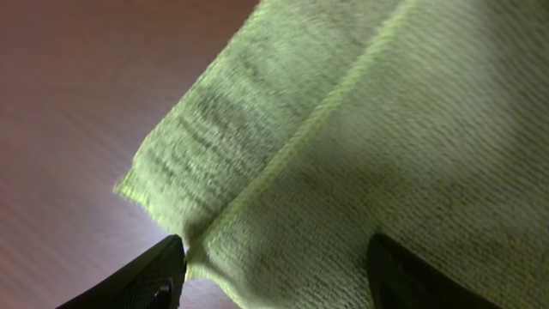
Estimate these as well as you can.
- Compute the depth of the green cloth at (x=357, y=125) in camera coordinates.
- 93 mm.
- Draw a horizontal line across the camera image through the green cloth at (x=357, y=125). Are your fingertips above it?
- No.
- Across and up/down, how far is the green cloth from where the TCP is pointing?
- 29 mm right, 41 mm up.
